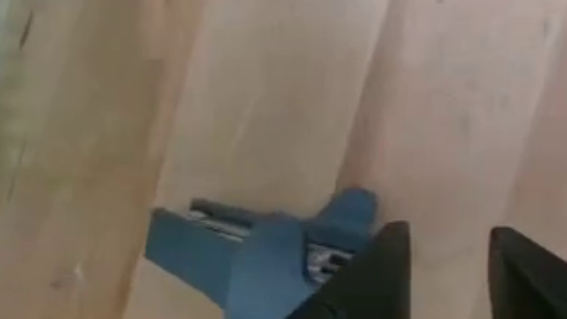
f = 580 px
[request] Estimate how far from the lens the remover at [259, 271] is.
[reply] The remover at [259, 271] sits about 122 mm away.
[request] Depth of the spot at [528, 285] from the viewer?
[reply] Its depth is about 76 mm.
[request] Roughly how far is the spot at [431, 163] from the remover at [259, 271] in the actual scene?
[reply] My estimate is 54 mm.
[request] Find the distance between the spot at [431, 163] and the camera.
[reply] It's 147 mm away.
[request] Depth ordering question: the spot at [121, 221] in front of the spot at [273, 253] relative to the camera? Return a boolean.
[reply] False
